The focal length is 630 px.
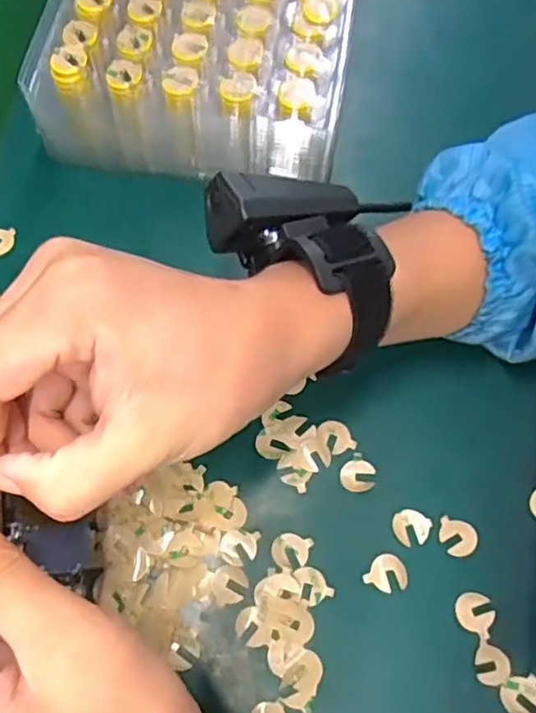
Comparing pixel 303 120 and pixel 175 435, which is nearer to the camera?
pixel 175 435

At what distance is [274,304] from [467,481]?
0.154m

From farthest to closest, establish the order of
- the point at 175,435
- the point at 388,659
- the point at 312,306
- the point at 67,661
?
the point at 388,659
the point at 312,306
the point at 175,435
the point at 67,661

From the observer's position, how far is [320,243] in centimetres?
25.5

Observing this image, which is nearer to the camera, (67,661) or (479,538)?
(67,661)

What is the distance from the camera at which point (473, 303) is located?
291mm

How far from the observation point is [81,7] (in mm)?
365

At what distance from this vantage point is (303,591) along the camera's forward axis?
0.978ft

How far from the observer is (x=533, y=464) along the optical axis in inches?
12.92

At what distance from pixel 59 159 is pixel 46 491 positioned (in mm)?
248

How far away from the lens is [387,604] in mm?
297

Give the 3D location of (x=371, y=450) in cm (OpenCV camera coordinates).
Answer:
(5.3, 4.9, 33.0)

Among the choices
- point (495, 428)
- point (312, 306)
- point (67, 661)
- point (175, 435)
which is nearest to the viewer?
point (67, 661)

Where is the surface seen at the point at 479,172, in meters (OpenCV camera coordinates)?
(0.093, -0.082, 0.296)

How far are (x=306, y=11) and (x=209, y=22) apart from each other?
0.054m

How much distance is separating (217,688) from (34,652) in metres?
0.123

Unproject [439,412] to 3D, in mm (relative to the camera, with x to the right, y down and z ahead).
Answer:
(89, 30, 341)

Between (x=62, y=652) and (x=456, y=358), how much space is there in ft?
0.808

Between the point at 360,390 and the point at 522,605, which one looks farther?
the point at 360,390

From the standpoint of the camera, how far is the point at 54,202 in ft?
1.243

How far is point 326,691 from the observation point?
0.283 meters

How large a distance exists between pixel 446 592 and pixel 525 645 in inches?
1.61

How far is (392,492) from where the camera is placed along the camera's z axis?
320mm
